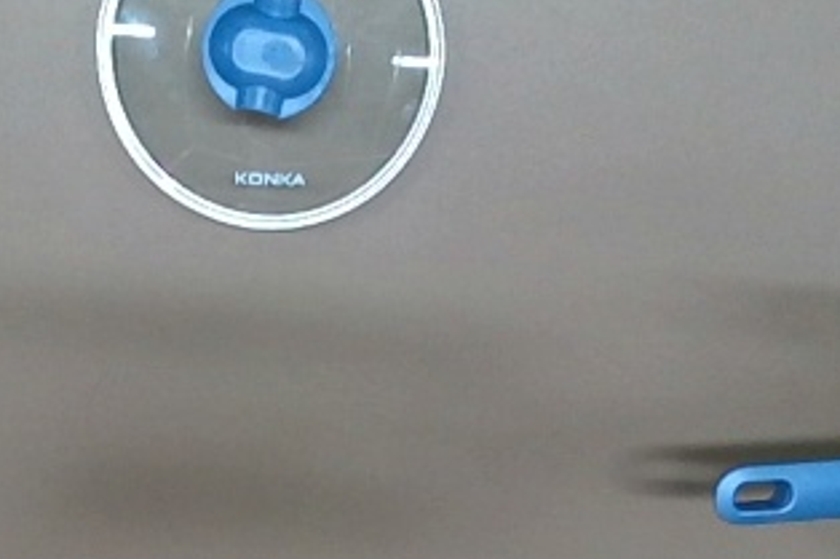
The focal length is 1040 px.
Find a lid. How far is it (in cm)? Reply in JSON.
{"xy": [268, 41], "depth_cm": 46.7}
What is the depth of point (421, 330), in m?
0.56
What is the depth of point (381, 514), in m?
0.58
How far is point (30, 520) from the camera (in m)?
0.58
